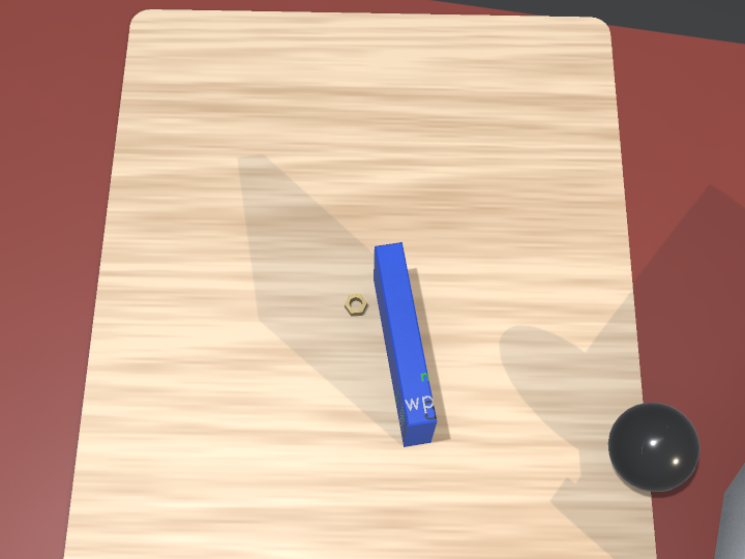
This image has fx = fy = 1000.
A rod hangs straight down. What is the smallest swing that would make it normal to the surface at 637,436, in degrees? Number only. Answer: 35
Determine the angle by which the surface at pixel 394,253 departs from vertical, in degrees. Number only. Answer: 90
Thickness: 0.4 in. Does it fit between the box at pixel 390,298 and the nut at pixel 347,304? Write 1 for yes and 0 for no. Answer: 0
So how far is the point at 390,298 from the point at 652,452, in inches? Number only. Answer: 5.2
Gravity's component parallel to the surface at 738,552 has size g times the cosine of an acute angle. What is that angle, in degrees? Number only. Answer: 41
